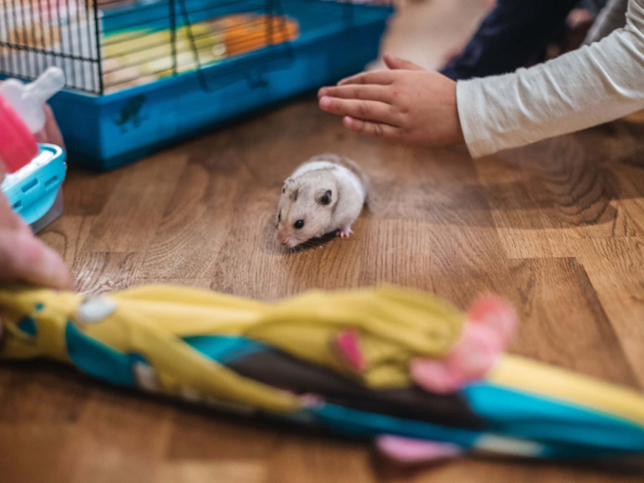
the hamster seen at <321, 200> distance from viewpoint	27 inches
